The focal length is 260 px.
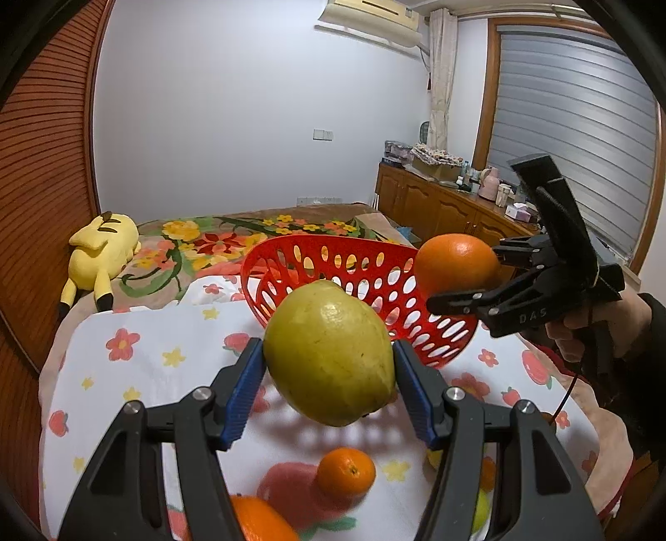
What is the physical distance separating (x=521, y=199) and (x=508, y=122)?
65.2cm

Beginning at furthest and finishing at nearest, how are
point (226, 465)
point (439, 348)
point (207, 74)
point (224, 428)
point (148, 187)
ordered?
point (148, 187), point (207, 74), point (439, 348), point (226, 465), point (224, 428)

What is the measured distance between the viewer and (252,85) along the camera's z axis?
1435mm

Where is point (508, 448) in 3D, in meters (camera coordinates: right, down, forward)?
(0.057, 0.055, 0.053)

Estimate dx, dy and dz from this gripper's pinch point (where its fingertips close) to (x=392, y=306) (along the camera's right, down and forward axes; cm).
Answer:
(8.5, 0.6, 20.9)

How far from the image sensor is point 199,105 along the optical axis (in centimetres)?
136.6

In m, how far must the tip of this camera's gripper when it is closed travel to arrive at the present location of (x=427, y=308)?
0.106

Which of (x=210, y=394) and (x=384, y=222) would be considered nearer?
(x=210, y=394)

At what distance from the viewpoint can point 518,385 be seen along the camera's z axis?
0.259m

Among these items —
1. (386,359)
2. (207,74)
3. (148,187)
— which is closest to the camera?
(386,359)

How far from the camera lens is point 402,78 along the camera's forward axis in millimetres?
1756

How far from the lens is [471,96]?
57.69 inches

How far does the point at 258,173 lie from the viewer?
187.1 centimetres

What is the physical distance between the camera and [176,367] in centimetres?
23.5

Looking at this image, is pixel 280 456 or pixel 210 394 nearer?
pixel 210 394

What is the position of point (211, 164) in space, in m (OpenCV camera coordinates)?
(-0.912, -0.859, 1.669)

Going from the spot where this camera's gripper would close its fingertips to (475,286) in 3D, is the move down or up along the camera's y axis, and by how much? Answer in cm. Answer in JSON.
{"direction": "up", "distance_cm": 2.7}

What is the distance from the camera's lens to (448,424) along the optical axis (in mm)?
65

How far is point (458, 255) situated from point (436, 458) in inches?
6.89

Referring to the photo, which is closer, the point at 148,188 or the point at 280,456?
the point at 280,456

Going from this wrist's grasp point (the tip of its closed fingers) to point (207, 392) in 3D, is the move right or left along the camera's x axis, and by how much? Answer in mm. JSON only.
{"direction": "left", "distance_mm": 41}

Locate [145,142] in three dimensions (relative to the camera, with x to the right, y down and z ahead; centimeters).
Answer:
(-137.0, -99.2, 133.2)

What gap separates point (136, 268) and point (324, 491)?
94.9 cm

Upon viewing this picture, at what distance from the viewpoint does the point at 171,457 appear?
150 millimetres

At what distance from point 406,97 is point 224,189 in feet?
6.026

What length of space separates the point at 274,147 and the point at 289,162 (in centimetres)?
18.1

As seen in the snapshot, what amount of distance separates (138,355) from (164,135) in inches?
74.35
